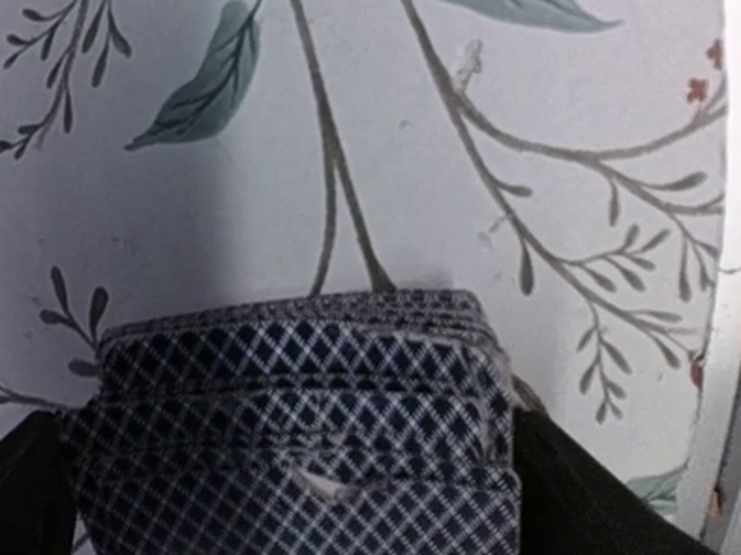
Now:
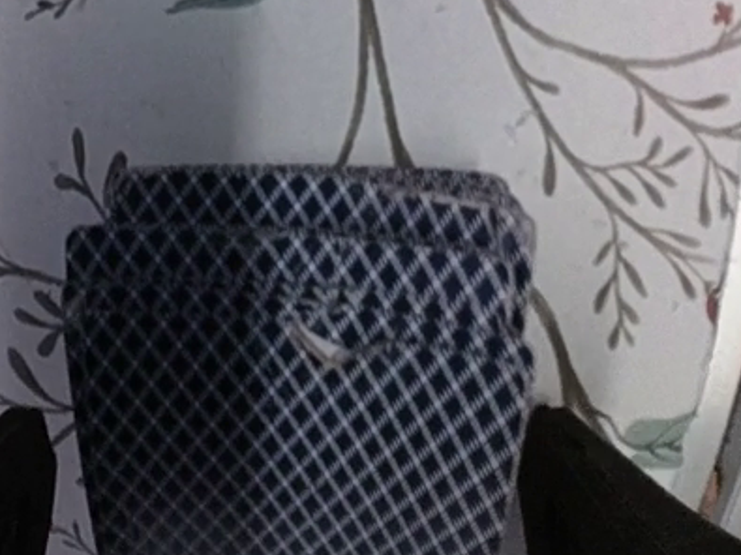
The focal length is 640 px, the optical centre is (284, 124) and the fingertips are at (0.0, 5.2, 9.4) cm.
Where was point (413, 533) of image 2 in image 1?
out of view
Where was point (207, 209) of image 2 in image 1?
[192, 365]
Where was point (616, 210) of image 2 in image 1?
[595, 299]
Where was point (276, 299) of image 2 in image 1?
[268, 448]
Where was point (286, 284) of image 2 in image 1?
[272, 434]
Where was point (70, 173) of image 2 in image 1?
[54, 308]
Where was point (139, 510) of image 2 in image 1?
out of view
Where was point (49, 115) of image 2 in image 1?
[25, 254]
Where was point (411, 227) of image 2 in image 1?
[390, 363]
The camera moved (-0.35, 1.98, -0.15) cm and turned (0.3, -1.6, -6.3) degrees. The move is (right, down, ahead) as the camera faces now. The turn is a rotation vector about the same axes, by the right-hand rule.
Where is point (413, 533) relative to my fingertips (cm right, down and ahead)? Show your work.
Match in image 1: out of view, so can't triangulate
Depth ≈ 7.6 cm
Right of the camera ≈ 1.8 cm
Down from the camera ≈ 5.7 cm
Offset = (right, down, depth) - fingertips = (1.8, 5.7, 7.6) - (0.0, 5.2, 9.4) = (1.8, 0.5, -1.8) cm
Between the fingers? yes
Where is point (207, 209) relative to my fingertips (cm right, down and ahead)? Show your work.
Match in image 1: (192, 365)
Lens distortion: too large to triangulate
Depth ≈ 8.6 cm
Right of the camera = (x - centre x) · depth / focal length = (207 - 284) · 8.6 / 640 = -1.0 cm
Down from the camera = (y - centre y) · depth / focal length = (209 - 124) · 8.6 / 640 = 1.1 cm
Offset = (right, down, depth) - fingertips = (-1.0, 1.1, 8.6) - (0.0, 5.2, 9.4) = (-1.0, -4.1, -0.8) cm
Between the fingers? no
